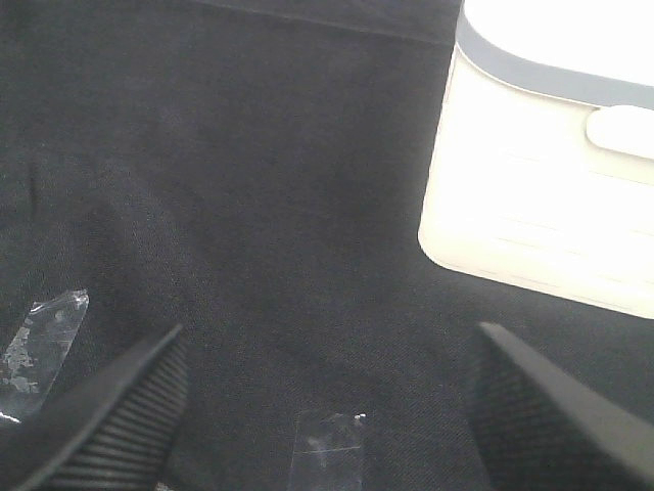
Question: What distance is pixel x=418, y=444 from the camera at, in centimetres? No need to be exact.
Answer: about 33 centimetres

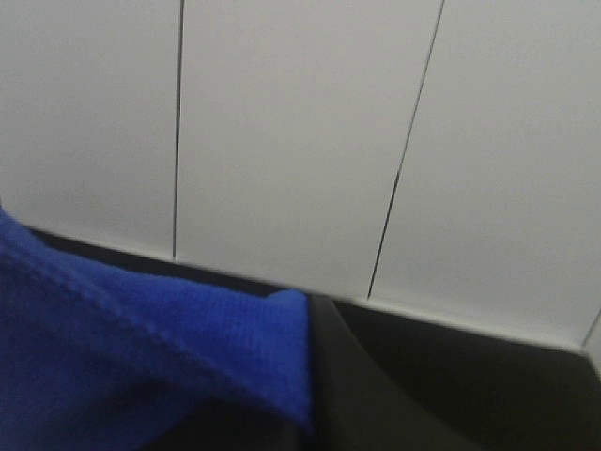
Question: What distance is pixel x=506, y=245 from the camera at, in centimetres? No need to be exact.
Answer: about 63 centimetres

